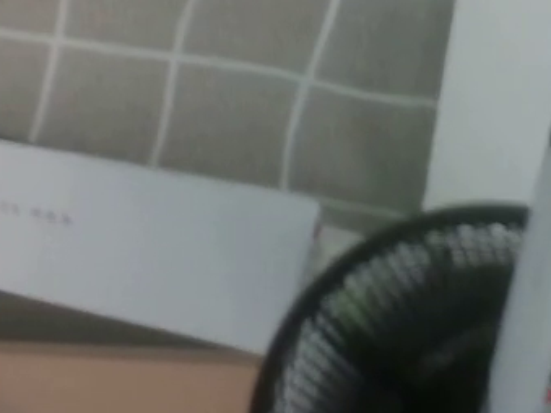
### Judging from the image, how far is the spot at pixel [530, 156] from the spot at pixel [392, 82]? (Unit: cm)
5.6cm

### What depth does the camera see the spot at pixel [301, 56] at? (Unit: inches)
12.7in

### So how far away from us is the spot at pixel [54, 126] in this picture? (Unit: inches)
13.7in

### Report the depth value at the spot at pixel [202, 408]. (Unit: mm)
275mm

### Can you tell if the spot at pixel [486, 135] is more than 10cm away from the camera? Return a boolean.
true

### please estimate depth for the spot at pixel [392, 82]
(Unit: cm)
30.9cm

